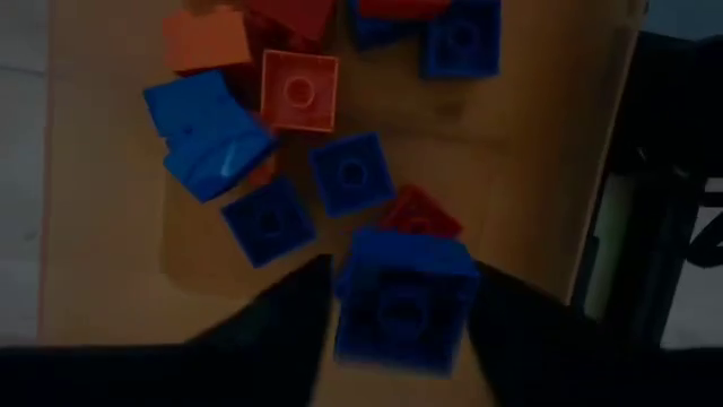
The physical width of the blue block comes out to 3.5 cm.
Along the camera's viewing axis, the blue block is 9.5 cm out.
